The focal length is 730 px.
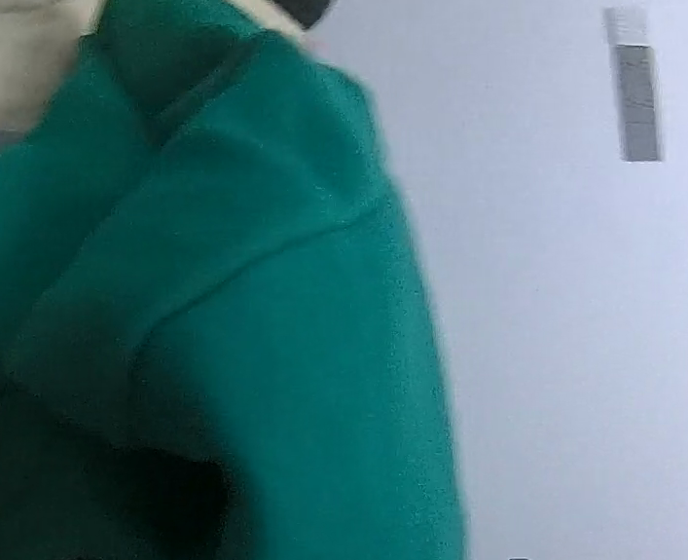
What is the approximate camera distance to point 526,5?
1.438m

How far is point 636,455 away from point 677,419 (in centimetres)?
12.9

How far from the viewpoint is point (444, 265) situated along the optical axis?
61.60 inches

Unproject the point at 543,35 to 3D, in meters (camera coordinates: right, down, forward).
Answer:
(0.422, -0.524, 1.446)

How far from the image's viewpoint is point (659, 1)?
1392 millimetres

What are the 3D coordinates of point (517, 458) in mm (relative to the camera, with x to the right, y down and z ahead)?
(403, 397, 1617)

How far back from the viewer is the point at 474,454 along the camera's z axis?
1.628 metres

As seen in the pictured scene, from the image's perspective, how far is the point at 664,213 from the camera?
1.471 metres

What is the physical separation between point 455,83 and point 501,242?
349mm

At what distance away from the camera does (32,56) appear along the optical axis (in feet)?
0.785

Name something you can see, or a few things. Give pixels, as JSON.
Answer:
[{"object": "green garment", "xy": [228, 330]}]

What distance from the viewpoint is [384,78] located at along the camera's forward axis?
1512 millimetres

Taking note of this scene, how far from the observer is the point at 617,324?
152.9 centimetres

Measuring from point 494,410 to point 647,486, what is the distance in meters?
0.428

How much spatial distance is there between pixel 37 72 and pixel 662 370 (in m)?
1.551
